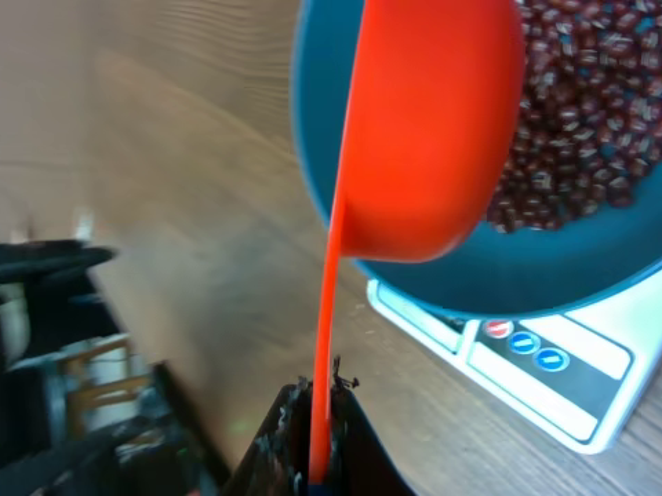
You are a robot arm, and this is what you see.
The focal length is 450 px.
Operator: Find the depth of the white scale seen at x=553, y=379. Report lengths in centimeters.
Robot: 20.9cm
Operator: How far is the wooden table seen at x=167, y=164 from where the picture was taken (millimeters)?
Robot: 568mm
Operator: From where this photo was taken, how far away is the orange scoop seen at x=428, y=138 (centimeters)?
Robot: 9.2cm
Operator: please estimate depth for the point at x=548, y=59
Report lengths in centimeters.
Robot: 17.0cm
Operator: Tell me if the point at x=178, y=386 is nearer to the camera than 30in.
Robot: yes
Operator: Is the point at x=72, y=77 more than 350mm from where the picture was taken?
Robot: yes
